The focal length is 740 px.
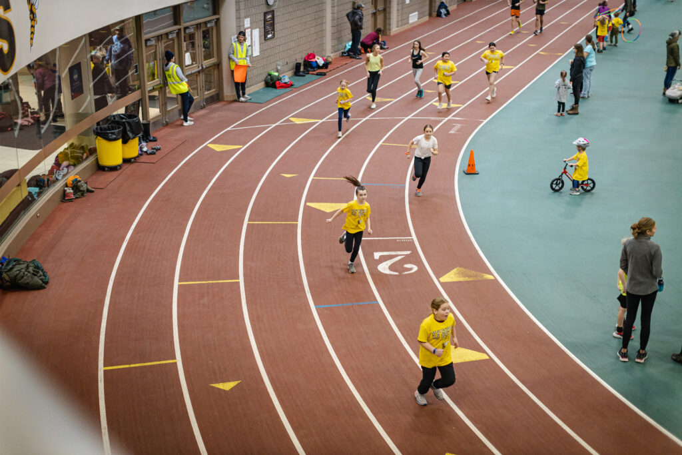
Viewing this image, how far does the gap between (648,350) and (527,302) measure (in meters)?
2.15

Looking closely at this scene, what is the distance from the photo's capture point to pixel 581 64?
22.6 meters

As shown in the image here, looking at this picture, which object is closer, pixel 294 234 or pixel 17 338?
pixel 17 338

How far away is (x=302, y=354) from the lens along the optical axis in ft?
35.8

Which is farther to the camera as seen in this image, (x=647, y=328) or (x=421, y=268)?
(x=421, y=268)

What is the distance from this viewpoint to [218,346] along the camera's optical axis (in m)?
11.1

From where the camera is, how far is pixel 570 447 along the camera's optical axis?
901 cm

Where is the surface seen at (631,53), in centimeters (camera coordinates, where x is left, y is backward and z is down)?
(-1259, -3203, -753)

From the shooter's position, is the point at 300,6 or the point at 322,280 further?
the point at 300,6

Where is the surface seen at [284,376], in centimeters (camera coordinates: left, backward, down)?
(80, -1039, 209)

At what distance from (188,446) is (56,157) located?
9383 mm

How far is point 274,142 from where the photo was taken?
20766 mm

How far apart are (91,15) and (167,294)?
7344 mm

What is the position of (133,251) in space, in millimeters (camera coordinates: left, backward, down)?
(3928, -14008, 454)

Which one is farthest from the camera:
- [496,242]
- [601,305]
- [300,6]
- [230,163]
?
[300,6]

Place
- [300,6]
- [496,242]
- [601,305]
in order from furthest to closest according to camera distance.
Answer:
[300,6] > [496,242] > [601,305]

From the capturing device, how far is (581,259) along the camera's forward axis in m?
14.0

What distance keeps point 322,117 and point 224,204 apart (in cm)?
790

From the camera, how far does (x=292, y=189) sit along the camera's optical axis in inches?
681

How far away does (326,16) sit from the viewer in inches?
1183

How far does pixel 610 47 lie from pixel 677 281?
23239 millimetres

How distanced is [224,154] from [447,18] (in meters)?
25.0

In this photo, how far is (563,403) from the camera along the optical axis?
989 cm
